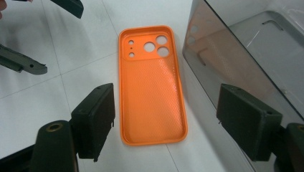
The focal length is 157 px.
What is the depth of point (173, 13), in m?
0.240
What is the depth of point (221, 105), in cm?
9.6
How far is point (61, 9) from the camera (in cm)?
25.1
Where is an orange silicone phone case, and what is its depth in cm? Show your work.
Location: (153, 84)
Endpoints: (119, 88), (180, 83)
Span in pixels = √((180 − 119)² + (88 − 83)²) = 61 px
Physical span ≈ 7.6 cm
Distance from the camera = focal length × physical span ÷ span in pixels = 157 × 7.6 ÷ 61 = 19.6 cm
